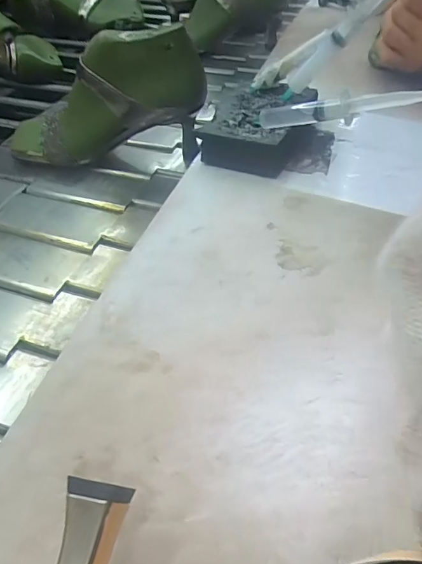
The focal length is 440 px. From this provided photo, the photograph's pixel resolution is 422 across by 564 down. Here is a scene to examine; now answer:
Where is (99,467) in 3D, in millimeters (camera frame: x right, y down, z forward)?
(-56, 93, 222)

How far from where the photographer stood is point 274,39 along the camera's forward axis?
0.78 m

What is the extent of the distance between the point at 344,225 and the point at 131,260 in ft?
0.56

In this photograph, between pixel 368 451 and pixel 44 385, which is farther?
pixel 44 385

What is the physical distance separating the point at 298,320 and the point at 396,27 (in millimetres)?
381

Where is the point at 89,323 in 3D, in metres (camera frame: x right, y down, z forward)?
(-0.079, 0.027, 0.289)

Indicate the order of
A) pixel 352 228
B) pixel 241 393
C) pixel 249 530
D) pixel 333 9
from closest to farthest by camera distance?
1. pixel 249 530
2. pixel 241 393
3. pixel 352 228
4. pixel 333 9

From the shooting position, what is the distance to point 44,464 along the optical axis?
225 millimetres

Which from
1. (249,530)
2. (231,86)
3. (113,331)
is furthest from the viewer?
(231,86)

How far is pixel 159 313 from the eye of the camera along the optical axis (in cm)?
29.3

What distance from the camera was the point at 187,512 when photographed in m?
0.21

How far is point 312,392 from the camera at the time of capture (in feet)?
0.81

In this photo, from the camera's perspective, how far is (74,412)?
246 millimetres

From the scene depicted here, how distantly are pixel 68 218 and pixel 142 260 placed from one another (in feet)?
0.56

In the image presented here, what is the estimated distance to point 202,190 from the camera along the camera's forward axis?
38.7 centimetres

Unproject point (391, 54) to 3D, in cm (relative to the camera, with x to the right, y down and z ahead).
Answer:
(20.1, -25.4, 48.3)

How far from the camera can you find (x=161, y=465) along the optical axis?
224mm

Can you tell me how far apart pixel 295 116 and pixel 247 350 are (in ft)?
0.70

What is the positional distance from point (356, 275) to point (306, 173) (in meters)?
0.14

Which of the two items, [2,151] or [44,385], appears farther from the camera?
[2,151]

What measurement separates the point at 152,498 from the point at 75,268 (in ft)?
0.79

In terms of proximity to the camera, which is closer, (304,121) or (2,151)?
(304,121)

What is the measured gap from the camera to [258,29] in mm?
801
